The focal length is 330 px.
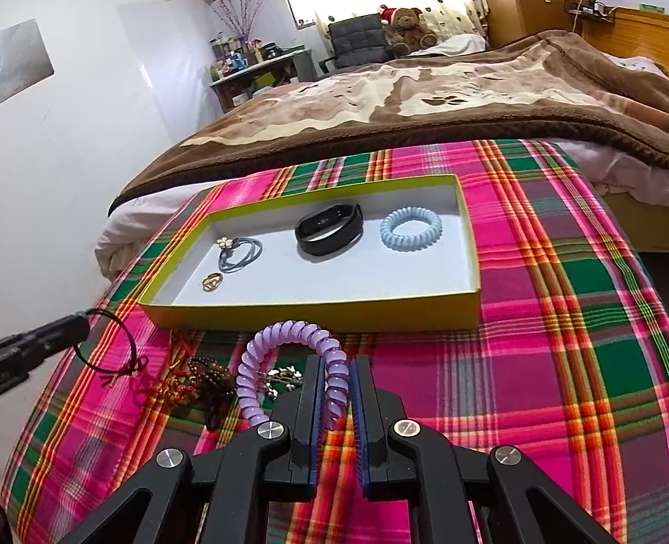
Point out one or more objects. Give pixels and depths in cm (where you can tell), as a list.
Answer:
- black wristband (330, 229)
- grey hair tie (241, 251)
- gold ring (212, 282)
- teal bead (82, 314): 17.7 cm
- yellow-rimmed box (315, 311): 20.4 cm
- purple spiral hair tie (283, 352)

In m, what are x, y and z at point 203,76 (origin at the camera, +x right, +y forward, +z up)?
(-1.009, 2.059, 1.519)

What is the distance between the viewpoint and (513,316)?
7.34 inches

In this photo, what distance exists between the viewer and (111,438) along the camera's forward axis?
19.1 cm

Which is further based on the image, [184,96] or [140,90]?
[184,96]

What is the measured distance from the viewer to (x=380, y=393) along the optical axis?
0.299 ft

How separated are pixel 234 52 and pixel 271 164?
7.525 feet

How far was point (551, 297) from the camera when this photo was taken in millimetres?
185

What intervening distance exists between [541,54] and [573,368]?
1.65 metres

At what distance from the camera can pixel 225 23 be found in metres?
2.08

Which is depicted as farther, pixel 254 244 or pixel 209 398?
pixel 254 244

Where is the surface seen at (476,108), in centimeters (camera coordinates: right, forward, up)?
(34.2, 67.2, 40.0)

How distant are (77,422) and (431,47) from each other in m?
2.61

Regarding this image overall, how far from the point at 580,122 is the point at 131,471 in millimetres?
740

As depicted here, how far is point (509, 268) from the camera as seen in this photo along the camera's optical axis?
216 millimetres

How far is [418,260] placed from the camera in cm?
24.9

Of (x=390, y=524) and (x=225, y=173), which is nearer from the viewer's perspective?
(x=390, y=524)

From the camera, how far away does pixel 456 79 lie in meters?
1.02
